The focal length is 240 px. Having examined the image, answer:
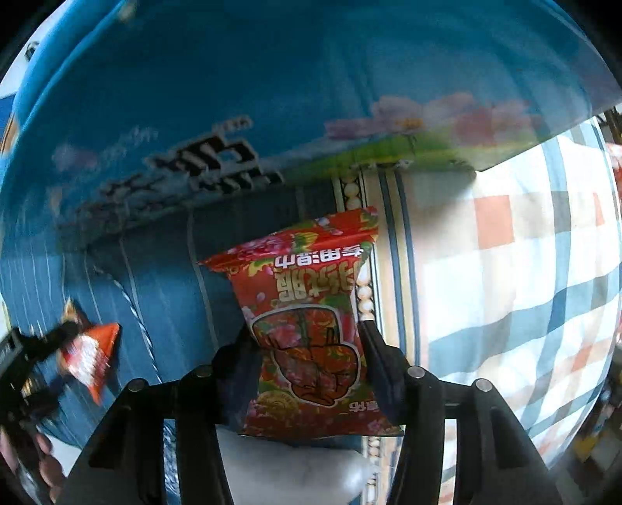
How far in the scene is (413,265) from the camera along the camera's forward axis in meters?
0.12

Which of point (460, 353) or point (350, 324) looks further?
point (460, 353)

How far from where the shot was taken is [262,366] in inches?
3.87

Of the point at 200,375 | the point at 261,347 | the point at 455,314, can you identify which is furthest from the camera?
the point at 455,314

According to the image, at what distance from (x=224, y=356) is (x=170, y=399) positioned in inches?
1.14

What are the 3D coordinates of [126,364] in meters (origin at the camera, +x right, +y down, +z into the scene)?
(-0.164, 0.091, 0.153)

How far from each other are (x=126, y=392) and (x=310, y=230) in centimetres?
9.8

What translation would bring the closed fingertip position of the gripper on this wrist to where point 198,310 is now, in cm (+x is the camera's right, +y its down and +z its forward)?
(-7.2, -0.6, 0.9)

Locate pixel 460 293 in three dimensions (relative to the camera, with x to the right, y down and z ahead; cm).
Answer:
(8.7, 1.8, 11.9)

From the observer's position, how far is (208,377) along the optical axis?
7.4 cm

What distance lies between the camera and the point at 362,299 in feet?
0.41

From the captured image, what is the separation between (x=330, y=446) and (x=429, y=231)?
0.16 m

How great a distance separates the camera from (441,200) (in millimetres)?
115

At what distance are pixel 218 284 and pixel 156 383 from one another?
115mm

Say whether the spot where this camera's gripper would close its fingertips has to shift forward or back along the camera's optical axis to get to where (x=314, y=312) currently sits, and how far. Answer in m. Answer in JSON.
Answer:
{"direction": "back", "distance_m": 0.039}

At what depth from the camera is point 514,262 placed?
0.11m

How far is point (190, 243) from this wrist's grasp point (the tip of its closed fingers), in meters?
0.09

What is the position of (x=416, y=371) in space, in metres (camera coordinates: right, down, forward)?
(0.039, 0.040, 0.075)

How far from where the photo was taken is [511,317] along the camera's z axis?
11.4cm

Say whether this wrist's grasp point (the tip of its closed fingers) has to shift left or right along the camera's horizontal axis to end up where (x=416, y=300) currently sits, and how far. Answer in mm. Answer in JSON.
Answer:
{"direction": "right", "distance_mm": 58}

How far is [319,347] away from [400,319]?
0.06 metres

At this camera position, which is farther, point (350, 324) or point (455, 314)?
point (455, 314)

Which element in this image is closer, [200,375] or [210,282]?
[200,375]

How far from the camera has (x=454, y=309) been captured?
0.12 meters

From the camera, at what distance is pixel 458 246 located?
116 mm

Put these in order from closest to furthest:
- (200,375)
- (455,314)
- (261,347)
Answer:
(200,375) < (261,347) < (455,314)
